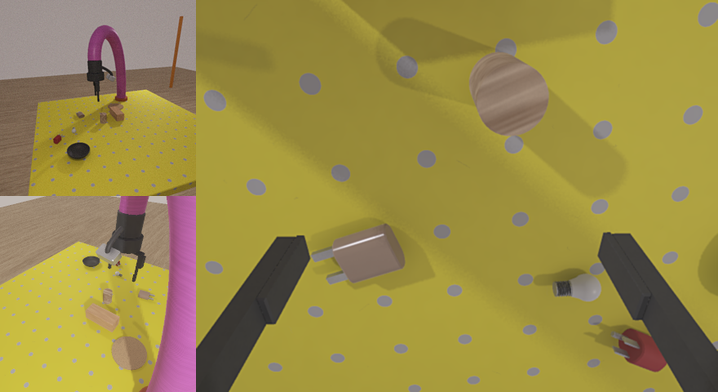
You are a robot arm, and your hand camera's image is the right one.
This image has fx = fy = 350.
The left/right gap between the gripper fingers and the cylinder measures 2.5 cm right.
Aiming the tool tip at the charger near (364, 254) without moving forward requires 6.1 cm left and 8.6 cm down.
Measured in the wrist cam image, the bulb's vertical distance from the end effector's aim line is 12.4 cm down.
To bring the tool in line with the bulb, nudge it right.
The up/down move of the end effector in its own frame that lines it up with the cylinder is 2.7 cm up.
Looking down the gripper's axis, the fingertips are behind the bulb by 10.7 cm.
